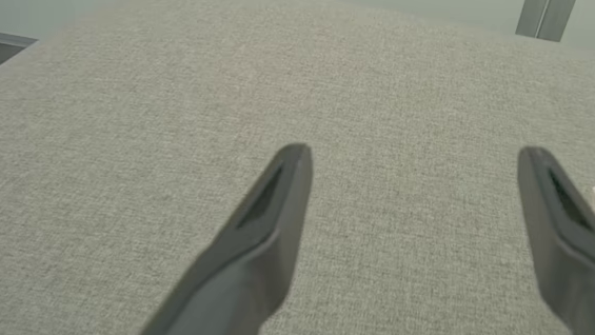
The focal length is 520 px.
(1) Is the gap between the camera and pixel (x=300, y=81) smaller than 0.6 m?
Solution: yes
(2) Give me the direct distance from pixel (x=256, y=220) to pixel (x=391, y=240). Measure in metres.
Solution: 0.16 m
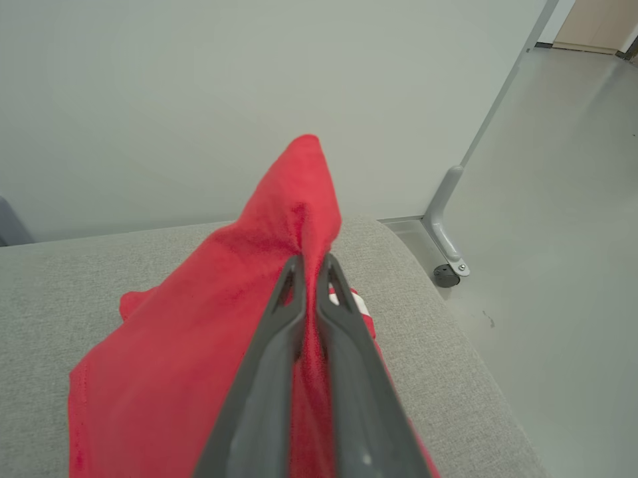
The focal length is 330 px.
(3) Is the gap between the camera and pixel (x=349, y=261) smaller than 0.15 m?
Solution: no
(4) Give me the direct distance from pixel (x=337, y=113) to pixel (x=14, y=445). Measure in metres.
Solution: 0.61 m
